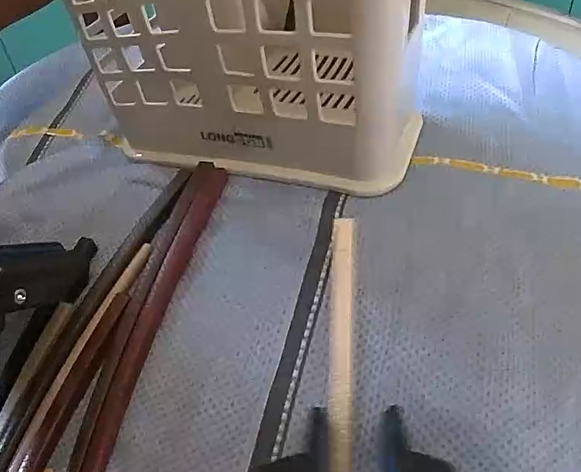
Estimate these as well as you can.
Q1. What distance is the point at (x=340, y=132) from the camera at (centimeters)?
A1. 16.5 centimeters

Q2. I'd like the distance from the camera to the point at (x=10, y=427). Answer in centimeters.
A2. 13.3 centimeters

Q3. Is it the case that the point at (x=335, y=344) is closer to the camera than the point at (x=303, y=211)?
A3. yes

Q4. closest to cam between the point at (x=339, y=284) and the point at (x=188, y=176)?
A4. the point at (x=339, y=284)

